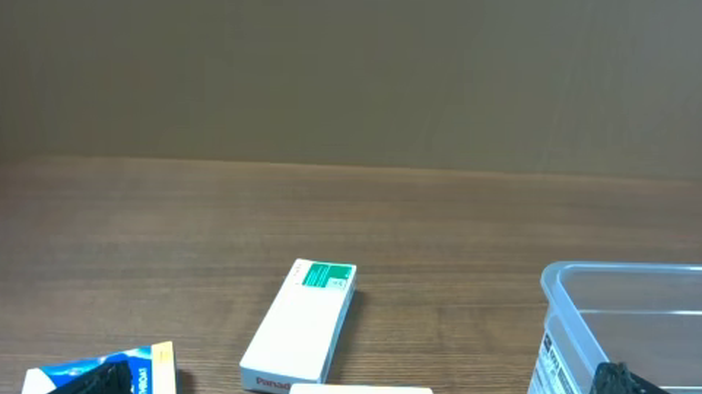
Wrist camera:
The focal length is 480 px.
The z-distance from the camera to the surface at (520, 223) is 20 inches.
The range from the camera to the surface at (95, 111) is 23 inches.
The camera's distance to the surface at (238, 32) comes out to 22 inches.
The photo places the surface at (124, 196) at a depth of 21 inches.
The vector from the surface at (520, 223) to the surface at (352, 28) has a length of 11 inches.
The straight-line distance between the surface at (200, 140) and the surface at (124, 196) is 5 inches.
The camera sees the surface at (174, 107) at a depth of 23 inches.
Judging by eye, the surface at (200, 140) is 24 inches from the camera.
